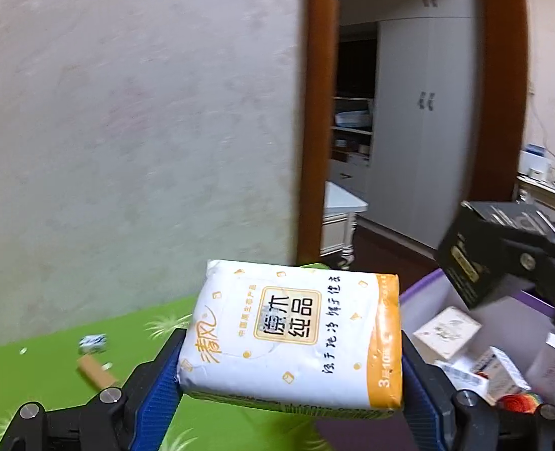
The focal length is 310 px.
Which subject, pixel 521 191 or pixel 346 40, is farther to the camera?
pixel 346 40

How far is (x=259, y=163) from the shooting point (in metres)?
0.456

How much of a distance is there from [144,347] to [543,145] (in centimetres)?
191.9

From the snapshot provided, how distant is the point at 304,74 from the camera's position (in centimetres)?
43.7

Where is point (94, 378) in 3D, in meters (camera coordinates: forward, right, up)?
(0.292, -0.225, -0.180)

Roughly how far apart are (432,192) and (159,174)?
192.3 cm

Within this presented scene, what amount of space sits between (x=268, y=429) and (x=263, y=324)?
23.7cm

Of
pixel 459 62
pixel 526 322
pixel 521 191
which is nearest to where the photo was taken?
pixel 526 322

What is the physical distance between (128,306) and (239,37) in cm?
41.4

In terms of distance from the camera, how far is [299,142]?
0.478 metres

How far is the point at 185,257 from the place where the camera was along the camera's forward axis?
439mm

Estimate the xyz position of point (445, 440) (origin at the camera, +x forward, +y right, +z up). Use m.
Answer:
(0.057, 0.044, -0.056)

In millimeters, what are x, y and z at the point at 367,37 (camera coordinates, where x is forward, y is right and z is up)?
(2185, 737, 1616)

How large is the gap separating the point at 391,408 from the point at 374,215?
2411 millimetres

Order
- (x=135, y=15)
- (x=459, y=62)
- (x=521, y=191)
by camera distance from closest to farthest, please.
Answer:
(x=135, y=15) < (x=521, y=191) < (x=459, y=62)

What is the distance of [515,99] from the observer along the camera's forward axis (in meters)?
1.139

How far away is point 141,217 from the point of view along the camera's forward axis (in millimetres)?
383

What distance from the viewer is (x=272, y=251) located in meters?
0.525

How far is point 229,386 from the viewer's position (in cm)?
9.0

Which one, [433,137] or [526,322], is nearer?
[526,322]

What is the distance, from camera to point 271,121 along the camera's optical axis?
0.441 meters

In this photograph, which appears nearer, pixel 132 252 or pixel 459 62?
pixel 132 252

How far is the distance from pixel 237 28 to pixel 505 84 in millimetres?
1557
